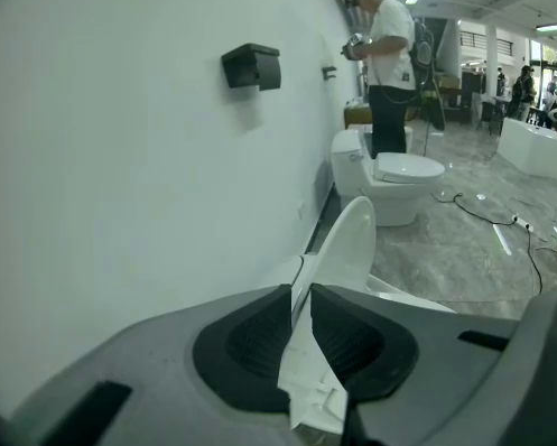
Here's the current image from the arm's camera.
camera to the black paper holder seen at (252, 66) distance pls
A) 49.2 cm
B) 70.1 cm
C) 34.5 cm
C
Looking at this photo, would you say the point at (217, 187) is nearer to the camera than the point at (318, 249)?
A) Yes
B) No
A
how far away is the point at (189, 66) from the camera in this shot
A) 14.7 cm
B) 28.1 cm
C) 7.7 cm
B
which is deeper the point at (230, 186) or the point at (414, 230)
A) the point at (414, 230)
B) the point at (230, 186)
A
Depth to the point at (388, 220), please.
A) 59.1 cm
B) 106.1 cm
B
I want to know how far the point at (253, 72) is from the camera.
A) 35.6 cm
B) 16.7 cm
C) 75.8 cm
D) 7.9 cm
A
